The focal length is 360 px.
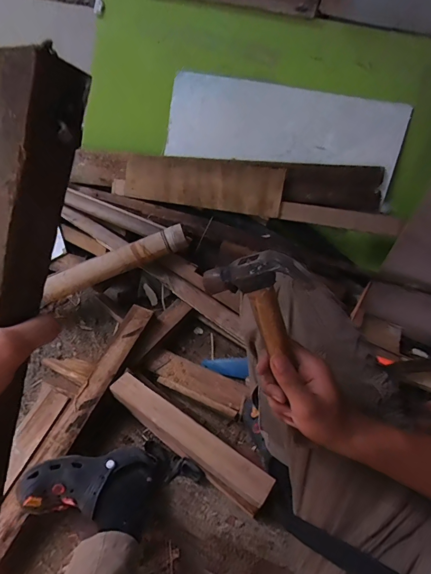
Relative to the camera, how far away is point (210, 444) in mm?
741

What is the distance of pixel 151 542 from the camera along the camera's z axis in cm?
73.3

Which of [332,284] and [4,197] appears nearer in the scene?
[4,197]

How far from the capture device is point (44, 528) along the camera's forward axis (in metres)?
0.736

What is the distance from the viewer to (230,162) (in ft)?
3.094

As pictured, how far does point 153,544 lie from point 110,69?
1267mm

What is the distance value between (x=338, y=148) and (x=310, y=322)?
63.9 cm

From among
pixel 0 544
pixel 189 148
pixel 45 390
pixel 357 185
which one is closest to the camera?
pixel 0 544

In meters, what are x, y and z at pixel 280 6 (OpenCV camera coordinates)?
(0.163, -0.699, 0.910)

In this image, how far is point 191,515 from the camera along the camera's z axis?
0.760m

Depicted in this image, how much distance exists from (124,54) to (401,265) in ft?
3.206

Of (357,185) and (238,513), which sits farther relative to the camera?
(357,185)

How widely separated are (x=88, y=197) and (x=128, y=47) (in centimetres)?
46.0

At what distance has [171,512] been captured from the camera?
765 mm

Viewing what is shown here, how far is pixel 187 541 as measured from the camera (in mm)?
743

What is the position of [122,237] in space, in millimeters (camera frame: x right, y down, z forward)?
(-261, -140, 1026)

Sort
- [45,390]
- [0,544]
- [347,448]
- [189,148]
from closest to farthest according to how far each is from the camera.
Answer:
1. [347,448]
2. [0,544]
3. [45,390]
4. [189,148]

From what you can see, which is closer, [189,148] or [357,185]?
[357,185]

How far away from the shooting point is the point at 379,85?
89.8 centimetres

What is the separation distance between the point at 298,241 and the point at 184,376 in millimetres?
456

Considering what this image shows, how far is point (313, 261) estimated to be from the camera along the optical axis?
920mm

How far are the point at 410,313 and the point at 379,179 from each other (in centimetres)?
34.7

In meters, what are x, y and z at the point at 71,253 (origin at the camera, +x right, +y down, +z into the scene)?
(-0.423, -0.098, 1.071)
